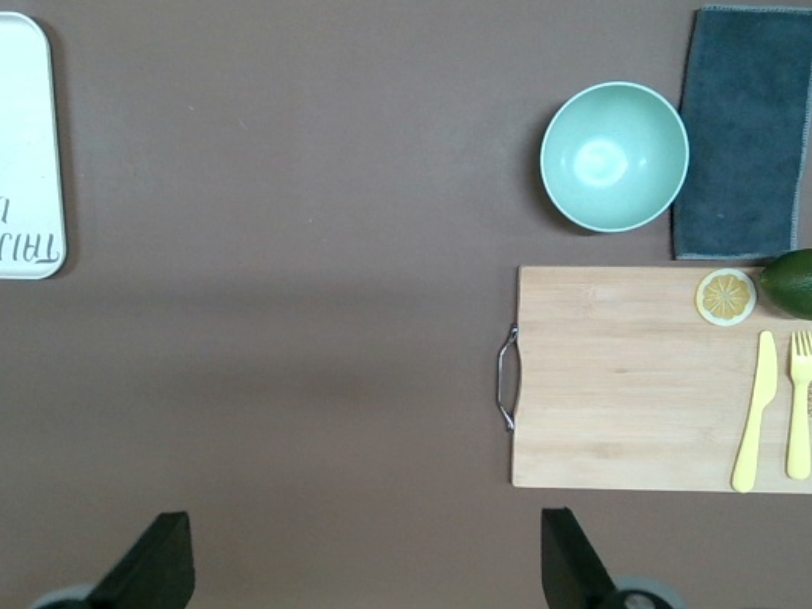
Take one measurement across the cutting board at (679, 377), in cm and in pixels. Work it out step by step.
True size ≈ 23.9 cm
Endpoints: (676, 490), (682, 266)
Apparent size = √((682 - 676)² + (490 - 266)²) = 224 px
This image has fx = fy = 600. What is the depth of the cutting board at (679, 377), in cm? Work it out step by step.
Distance from the camera = focal length × true size / apparent size = 600 × 23.9 / 224 = 64.0 cm
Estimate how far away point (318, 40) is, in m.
0.579
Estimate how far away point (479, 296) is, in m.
0.612
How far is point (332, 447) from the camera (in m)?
0.645
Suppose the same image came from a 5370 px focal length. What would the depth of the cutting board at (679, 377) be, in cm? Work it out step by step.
Distance from the camera = focal length × true size / apparent size = 5370 × 23.9 / 224 = 573.0 cm
